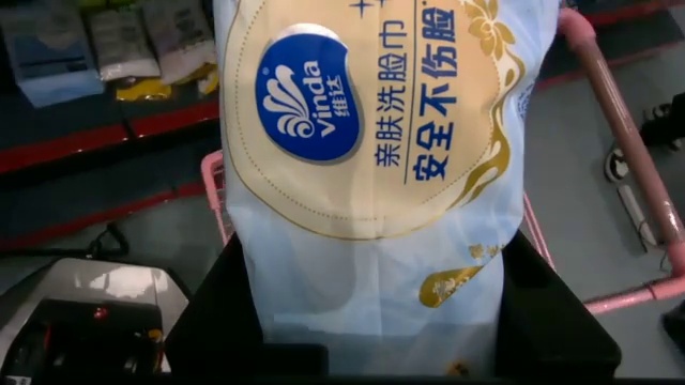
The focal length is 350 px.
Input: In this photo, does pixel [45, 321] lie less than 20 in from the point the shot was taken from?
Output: No.
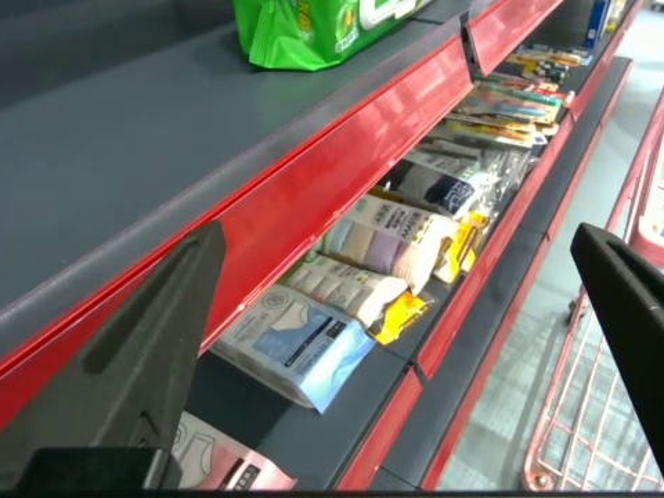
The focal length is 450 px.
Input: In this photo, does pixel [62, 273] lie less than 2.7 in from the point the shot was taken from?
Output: No.
